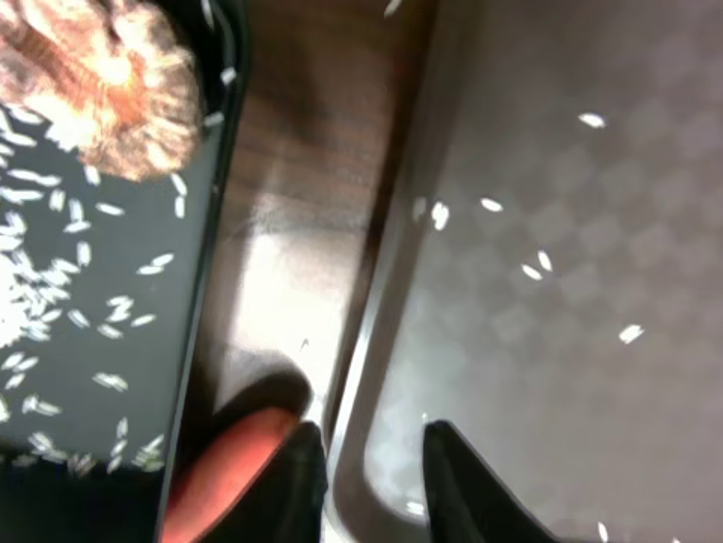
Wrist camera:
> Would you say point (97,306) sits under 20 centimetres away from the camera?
Yes
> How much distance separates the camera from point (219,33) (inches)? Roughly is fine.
5 inches
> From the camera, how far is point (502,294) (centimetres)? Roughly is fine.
16 centimetres
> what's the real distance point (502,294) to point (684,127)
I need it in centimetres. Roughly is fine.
7 centimetres
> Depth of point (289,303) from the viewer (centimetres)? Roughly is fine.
16 centimetres
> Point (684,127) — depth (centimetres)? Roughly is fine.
14 centimetres
